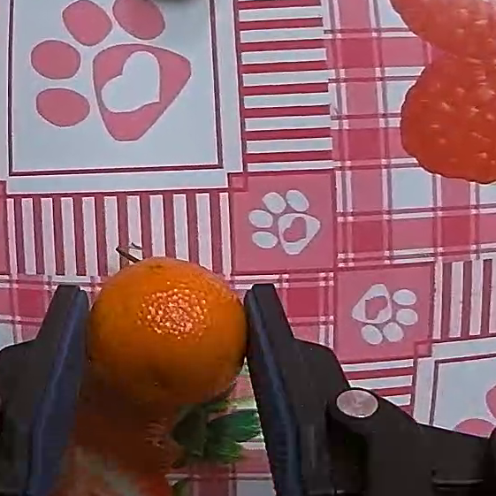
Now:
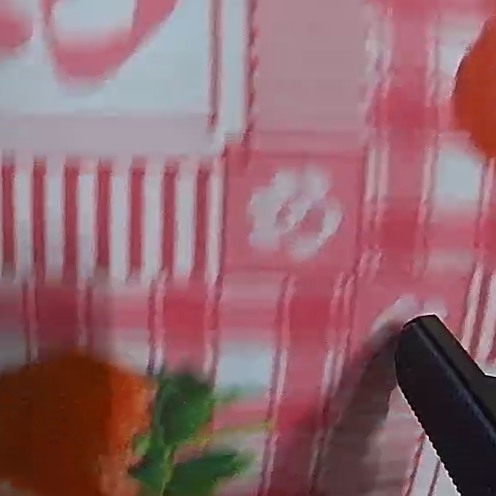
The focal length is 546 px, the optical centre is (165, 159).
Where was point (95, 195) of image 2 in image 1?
[139, 220]
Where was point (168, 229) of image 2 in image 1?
[192, 241]
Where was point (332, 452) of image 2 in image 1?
hidden
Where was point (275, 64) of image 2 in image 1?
[260, 118]
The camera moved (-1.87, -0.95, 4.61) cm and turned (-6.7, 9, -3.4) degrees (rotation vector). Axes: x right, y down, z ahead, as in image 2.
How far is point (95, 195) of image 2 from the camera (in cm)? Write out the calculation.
In image 1: (139, 220)
Lens distortion: small
Corrected for the turn = (139, 220) rotated by (6.7, -9, 3.4) degrees = (50, 152)
Shift in x = 50 − 95 = -45 px
Pixels from centre = 50 − 165 = -115 px
Depth = (focal length × move right − pixels from centre × move ahead) / shift = (546 × (-1.87) − (-115) × 4.61) / (-45) = (-1021.02 − (-530.15)) / (-45) = -490.87 / (-45) = 10.9 cm
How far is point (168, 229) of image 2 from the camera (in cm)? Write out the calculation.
In image 1: (192, 241)
Lens distortion: small
Corrected for the turn = (192, 241) rotated by (6.7, -9, 3.4) degrees = (103, 176)
Shift in x = 103 − 168 = -65 px
Pixels from centre = 103 − 165 = -62 px
Depth = (focal length × move right − pixels from centre × move ahead) / shift = (546 × (-1.87) − (-62) × 4.61) / (-65) = (-1021.02 − (-285.82)) / (-65) = -735.2 / (-65) = 11.3 cm
